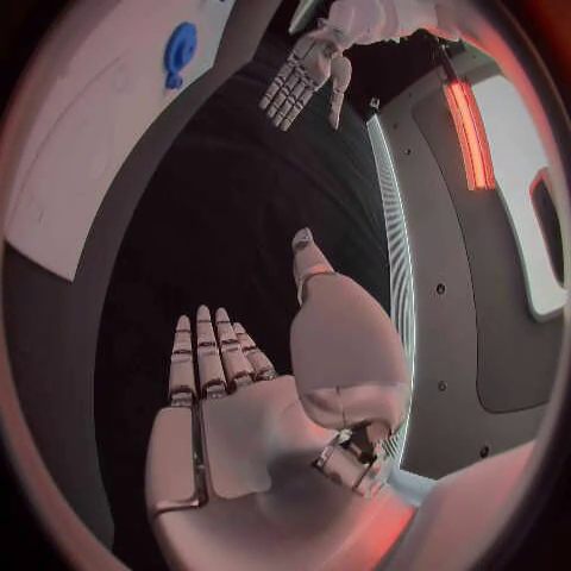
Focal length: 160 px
> At what distance from the camera does point <152, 157> appear?
[a] 19.2 cm [b] 9.8 cm
a
> At what distance from the camera does point <380, 144> appear?
[a] 183.1 cm [b] 673.4 cm [c] 351.1 cm
a
> Please give distance of point <380, 144> from point <152, 157>.
[a] 186.2 cm [b] 663.9 cm [c] 284.5 cm [d] 434.6 cm
c
